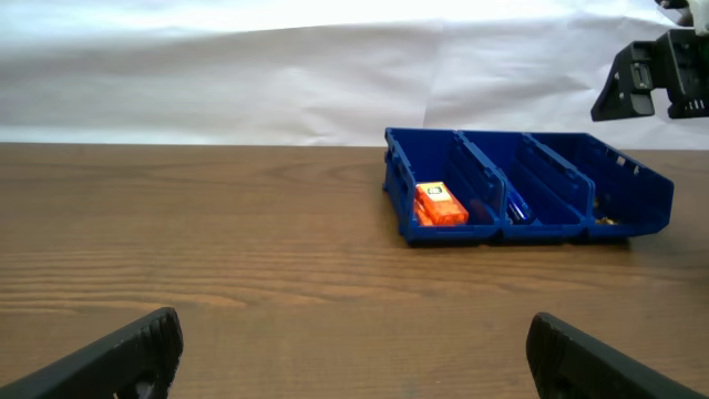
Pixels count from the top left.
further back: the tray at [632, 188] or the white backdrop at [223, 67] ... The white backdrop.
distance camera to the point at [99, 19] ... 20 in.
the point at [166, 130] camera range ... 23 in.
